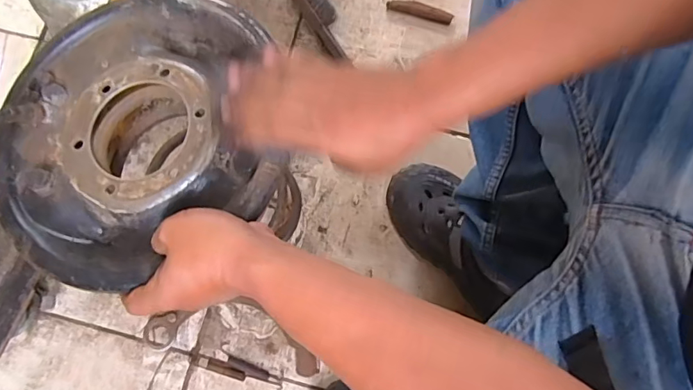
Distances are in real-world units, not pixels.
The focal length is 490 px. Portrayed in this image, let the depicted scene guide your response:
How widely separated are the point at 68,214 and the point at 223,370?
33.6 cm

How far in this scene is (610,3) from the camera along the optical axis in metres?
0.300

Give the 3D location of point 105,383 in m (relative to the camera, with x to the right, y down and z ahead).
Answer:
(-0.324, 0.253, 0.642)

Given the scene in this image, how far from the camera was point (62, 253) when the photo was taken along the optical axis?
1.267 ft

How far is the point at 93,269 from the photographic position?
379 mm

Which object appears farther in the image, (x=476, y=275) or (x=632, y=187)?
(x=476, y=275)

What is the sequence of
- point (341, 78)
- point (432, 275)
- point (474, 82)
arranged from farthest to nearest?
point (432, 275) > point (341, 78) > point (474, 82)

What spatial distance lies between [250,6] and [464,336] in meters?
0.704

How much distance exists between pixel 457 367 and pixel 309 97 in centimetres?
22.3

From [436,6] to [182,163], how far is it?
0.574 meters

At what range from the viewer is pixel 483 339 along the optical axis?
0.882ft

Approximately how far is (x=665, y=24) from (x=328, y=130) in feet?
0.718

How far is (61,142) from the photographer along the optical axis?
422mm

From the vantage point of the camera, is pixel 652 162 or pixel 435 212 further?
pixel 435 212

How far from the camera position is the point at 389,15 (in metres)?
0.806

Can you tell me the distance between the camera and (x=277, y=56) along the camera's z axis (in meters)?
0.395

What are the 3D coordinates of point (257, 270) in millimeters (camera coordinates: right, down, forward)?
(-57, 48, 310)

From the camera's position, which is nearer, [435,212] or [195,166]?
[195,166]

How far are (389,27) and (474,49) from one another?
1.607 ft

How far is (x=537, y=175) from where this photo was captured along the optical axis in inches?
20.09

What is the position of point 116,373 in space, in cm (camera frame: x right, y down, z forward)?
(-31.0, 24.0, 64.5)

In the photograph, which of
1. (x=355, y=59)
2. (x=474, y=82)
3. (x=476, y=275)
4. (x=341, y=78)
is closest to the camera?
(x=474, y=82)

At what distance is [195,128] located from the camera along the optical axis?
0.411m
